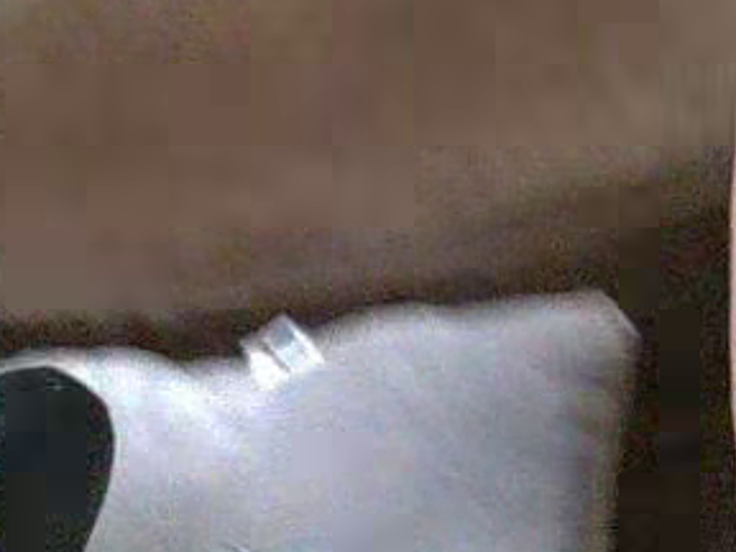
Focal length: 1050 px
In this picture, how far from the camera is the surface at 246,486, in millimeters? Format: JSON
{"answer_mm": 315}
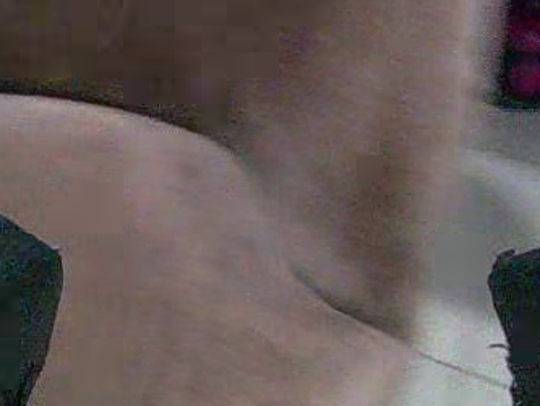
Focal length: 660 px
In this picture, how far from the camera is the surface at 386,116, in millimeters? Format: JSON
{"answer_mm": 490}
